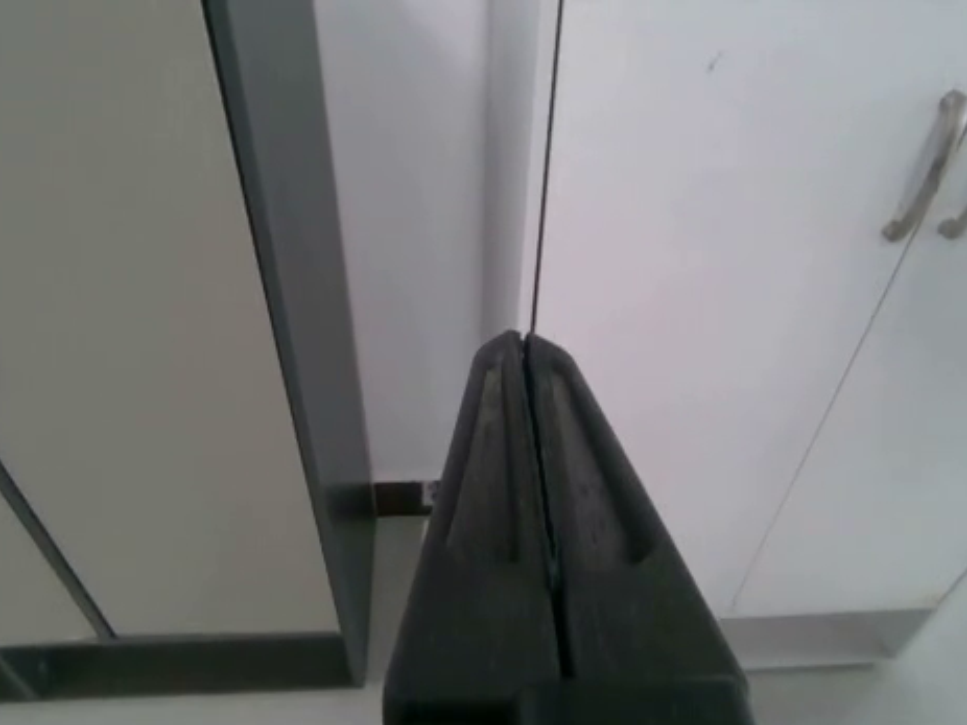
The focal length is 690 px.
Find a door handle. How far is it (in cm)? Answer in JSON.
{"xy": [951, 124], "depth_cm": 33.8}
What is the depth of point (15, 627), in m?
0.612
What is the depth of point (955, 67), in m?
0.329
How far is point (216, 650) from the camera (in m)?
0.731
